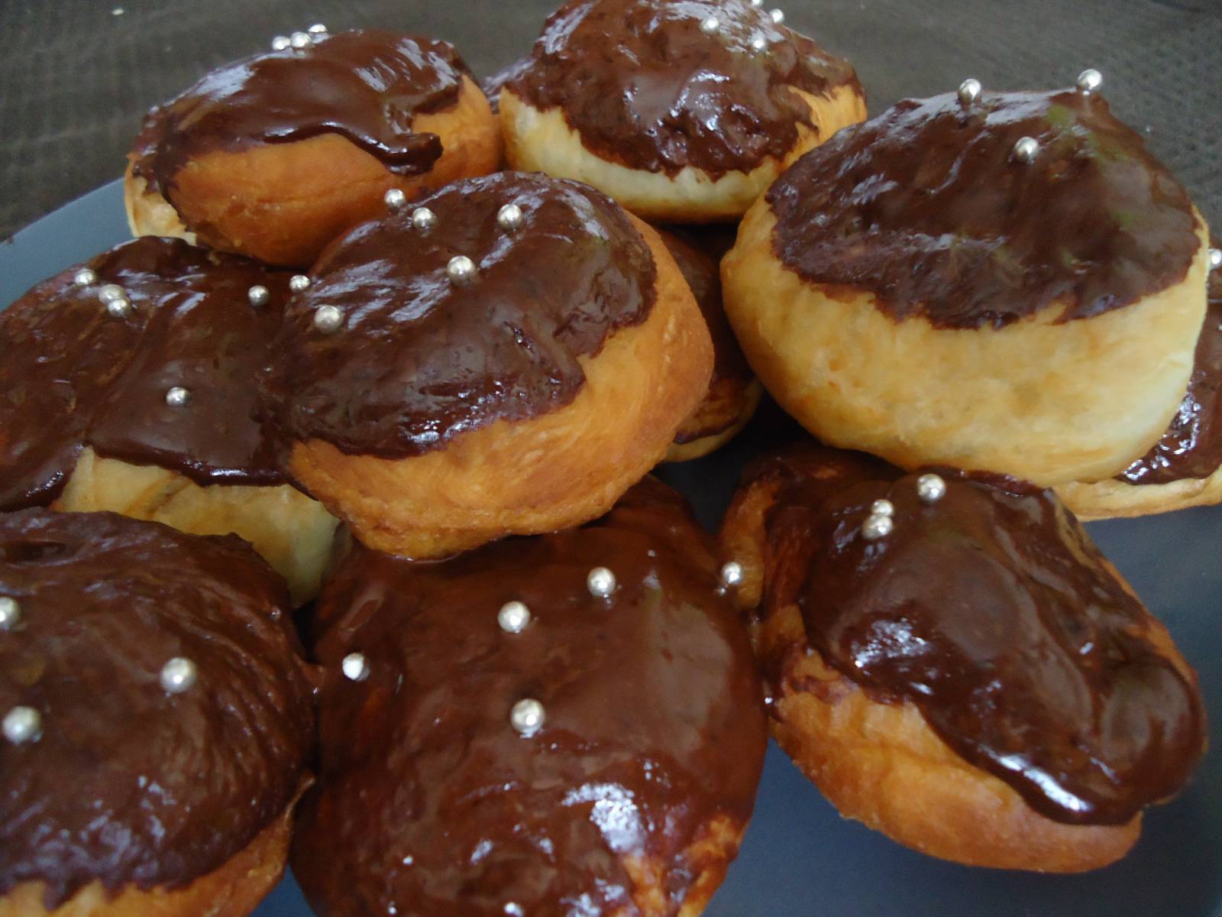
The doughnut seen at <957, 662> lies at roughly 160mm from the camera.
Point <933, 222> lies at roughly 178mm from the camera.
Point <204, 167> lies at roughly 206mm from the camera.
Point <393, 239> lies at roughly 180mm from the camera.
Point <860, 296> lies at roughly 181mm from the camera.
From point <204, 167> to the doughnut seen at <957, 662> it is 151mm.
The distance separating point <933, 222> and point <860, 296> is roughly 15mm.
